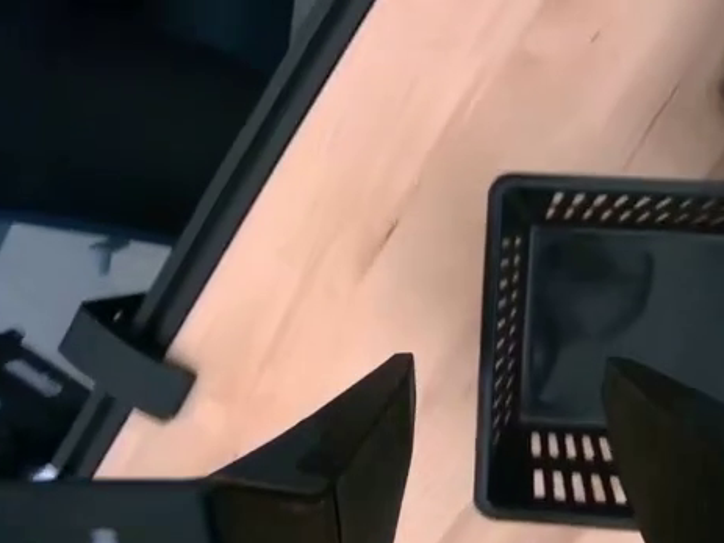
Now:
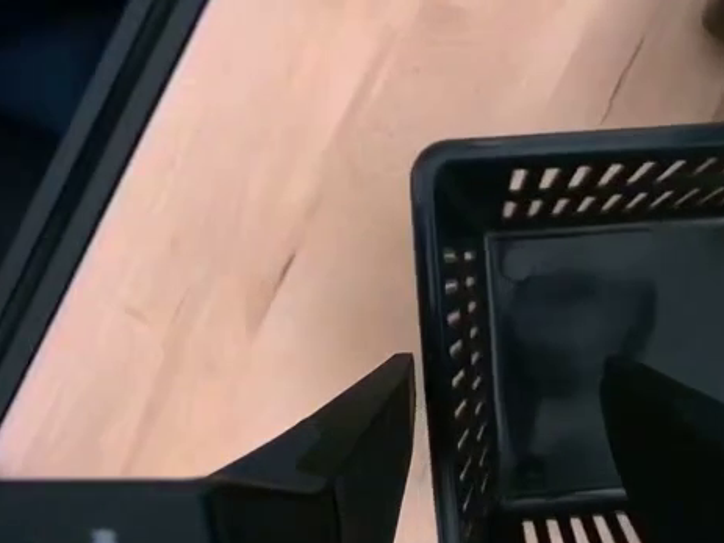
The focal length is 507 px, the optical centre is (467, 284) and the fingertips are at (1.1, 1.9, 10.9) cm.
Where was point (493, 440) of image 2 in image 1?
[518, 371]
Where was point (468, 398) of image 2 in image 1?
[506, 338]
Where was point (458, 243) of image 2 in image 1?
[512, 233]
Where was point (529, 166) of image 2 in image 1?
[567, 191]
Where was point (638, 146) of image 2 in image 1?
[645, 189]
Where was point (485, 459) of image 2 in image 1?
[511, 383]
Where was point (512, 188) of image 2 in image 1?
[554, 201]
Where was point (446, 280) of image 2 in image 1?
[506, 258]
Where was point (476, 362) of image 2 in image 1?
[513, 315]
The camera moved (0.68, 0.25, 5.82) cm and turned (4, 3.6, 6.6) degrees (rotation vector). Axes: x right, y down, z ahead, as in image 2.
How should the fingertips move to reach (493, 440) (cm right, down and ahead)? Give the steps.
Same point in image 1: (518, 371)
Lens distortion: small
Without the rotation = (518, 371) rotated by (-4, -3.6, -6.6) degrees = (498, 403)
Disparity in y = 403 - 440 = -37 px
Pixels from centre = 403 - 284 = 119 px
Depth = (focal length * move down - pixels from centre * move ahead) / disparity = (507 * 0.25 - 119 * 5.82) / (-37) = (126.75 - 692.58) / (-37) = -565.83 / (-37) = 15.3 cm
Right of the camera = (x - centre x) * depth / focal length = (493 - 467) * 15.3 / 507 = 0.8 cm
Down from the camera = (y - centre y) * depth / focal length = (440 - 284) * 15.3 / 507 = 4.7 cm
From the fingertips = (right, down, depth) - fingertips = (0.8, 4.7, 15.3) - (1.1, 1.9, 10.9) = (-0.3, 2.8, 4.4) cm
Between the fingers? no
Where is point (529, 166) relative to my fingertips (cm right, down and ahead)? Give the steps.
Same point in image 1: (567, 191)
Lens distortion: small
Without the rotation = (567, 191) rotated by (-4, -3.6, -6.6) degrees = (524, 219)
Disparity in y = 219 - 166 = 53 px
Pixels from centre = 219 - 284 = -65 px
Depth = (focal length * move down - pixels from centre * move ahead) / disparity = (507 * 0.25 - (-65) * 5.82) / 53 = (126.75 - (-378.3)) / 53 = 505.05 / 53 = 9.5 cm
Right of the camera = (x - centre x) * depth / focal length = (529 - 467) * 9.5 / 507 = 1.2 cm
Down from the camera = (y - centre y) * depth / focal length = (166 - 284) * 9.5 / 507 = -2.2 cm
From the fingertips = (right, down, depth) - fingertips = (1.2, -2.2, 9.5) - (1.1, 1.9, 10.9) = (0.1, -4.1, -1.4) cm
Between the fingers? no
